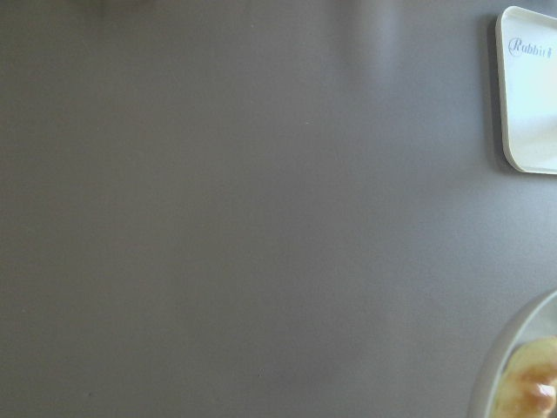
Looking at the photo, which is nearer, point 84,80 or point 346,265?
point 84,80

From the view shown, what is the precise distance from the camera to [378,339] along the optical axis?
415mm

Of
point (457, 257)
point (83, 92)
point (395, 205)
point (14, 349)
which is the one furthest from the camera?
point (457, 257)

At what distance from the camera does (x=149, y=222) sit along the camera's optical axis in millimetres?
337

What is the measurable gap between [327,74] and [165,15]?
165mm

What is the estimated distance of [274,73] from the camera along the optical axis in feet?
1.292

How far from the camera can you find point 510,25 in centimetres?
53.1

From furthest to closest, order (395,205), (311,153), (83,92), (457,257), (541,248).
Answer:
(541,248) → (457,257) → (395,205) → (311,153) → (83,92)

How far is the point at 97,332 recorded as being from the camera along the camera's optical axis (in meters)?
0.315

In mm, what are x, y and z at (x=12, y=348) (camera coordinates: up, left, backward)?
(-99, 193, -291)

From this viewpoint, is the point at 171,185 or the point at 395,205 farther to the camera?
the point at 395,205

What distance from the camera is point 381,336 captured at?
41.6 centimetres

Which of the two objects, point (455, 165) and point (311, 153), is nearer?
point (311, 153)

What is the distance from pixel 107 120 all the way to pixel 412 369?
384 millimetres

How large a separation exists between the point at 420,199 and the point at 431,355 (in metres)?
0.170

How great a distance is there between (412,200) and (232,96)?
0.737 feet

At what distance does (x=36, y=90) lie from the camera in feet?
1.023

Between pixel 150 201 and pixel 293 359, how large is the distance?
19.3 cm

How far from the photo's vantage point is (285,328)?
376 millimetres

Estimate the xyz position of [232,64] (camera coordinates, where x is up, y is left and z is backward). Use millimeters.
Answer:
(137, 43, -378)

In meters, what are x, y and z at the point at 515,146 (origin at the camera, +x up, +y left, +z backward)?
(0.082, -0.301, -0.514)

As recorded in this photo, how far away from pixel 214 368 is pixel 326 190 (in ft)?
0.643

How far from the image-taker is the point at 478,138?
1.618 feet
